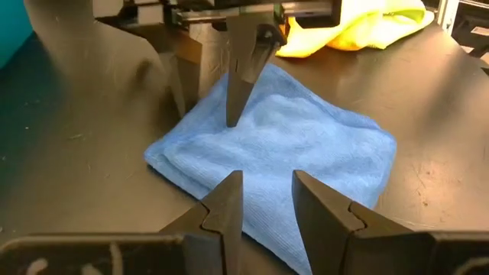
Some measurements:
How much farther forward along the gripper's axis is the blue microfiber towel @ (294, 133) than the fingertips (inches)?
4
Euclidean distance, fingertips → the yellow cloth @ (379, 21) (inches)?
12
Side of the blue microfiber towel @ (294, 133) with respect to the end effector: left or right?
right
